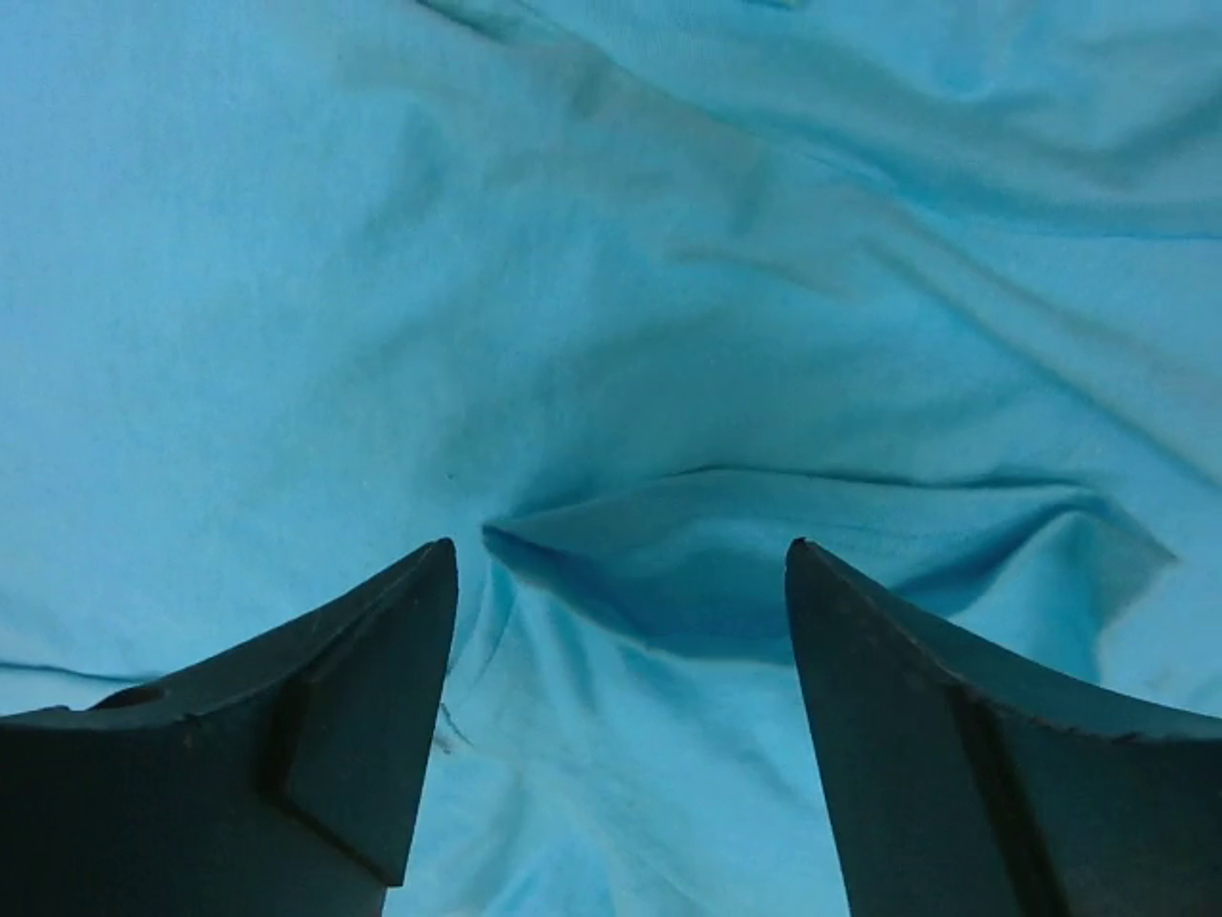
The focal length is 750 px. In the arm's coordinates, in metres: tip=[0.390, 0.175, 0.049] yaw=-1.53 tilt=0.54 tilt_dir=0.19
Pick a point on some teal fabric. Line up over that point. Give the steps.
Teal fabric: pixel (625, 295)
Going straight down, the gripper lands at: (634, 493)
Offset right in the image ≈ -0.002 m
Offset up in the image ≈ 0.048 m
Image right, in the arm's axes = (cos(yaw), sin(yaw)) = (cos(-1.53), sin(-1.53)) = (0.041, -0.999)
Image up, in the arm's axes = (-sin(yaw), cos(yaw)) = (0.999, 0.041)
Move = offset right * image right + offset up * image up = -0.002 * (0.041, -0.999) + 0.048 * (0.999, 0.041) = (0.048, 0.004) m
Target = tip + move = (0.390, 0.175) + (0.048, 0.004) = (0.438, 0.179) m
Length of the move = sqrt(0.048^2 + 0.004^2) = 0.048 m
Already lined up (within 0.02 m)? 0.048 >= 0.02, so no
